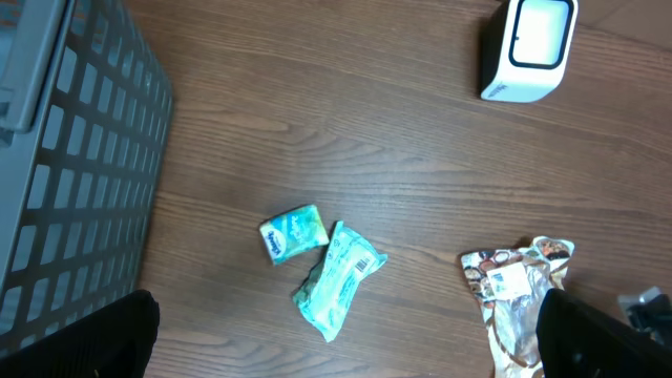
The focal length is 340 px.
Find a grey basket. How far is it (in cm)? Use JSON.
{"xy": [85, 119], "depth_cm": 24.7}
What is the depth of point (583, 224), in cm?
48.6
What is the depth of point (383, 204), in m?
0.459
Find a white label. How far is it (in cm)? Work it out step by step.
Location: (507, 277)
Endpoints: (505, 267), (514, 298)
Span in pixels = sqrt((514 - 505)**2 + (298 - 267)**2) = 32 px
Physical span ~ 4.1 cm
Distance from the camera = focal length * physical span / span in pixels = 340 * 4.1 / 32 = 43.6 cm
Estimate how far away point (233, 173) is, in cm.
44.1
